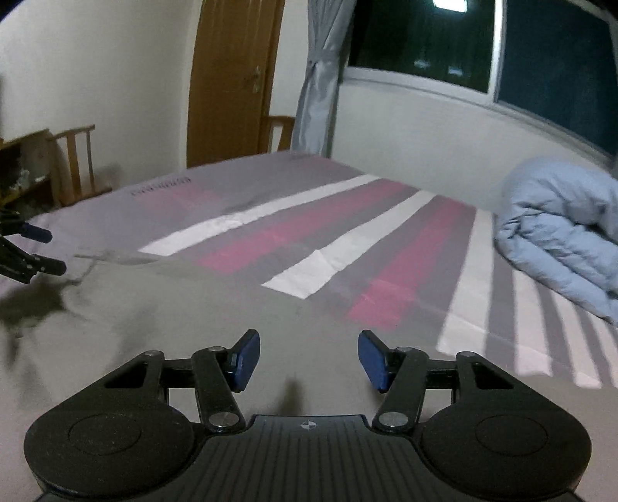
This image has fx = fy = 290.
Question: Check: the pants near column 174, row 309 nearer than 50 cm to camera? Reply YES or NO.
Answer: YES

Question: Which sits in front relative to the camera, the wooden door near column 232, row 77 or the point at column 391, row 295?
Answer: The point at column 391, row 295

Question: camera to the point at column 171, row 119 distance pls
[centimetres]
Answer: 173.9 cm

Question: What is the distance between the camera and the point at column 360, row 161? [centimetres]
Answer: 135.0 cm

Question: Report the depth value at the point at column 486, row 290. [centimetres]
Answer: 35.8 cm

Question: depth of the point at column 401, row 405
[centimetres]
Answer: 6.2 cm

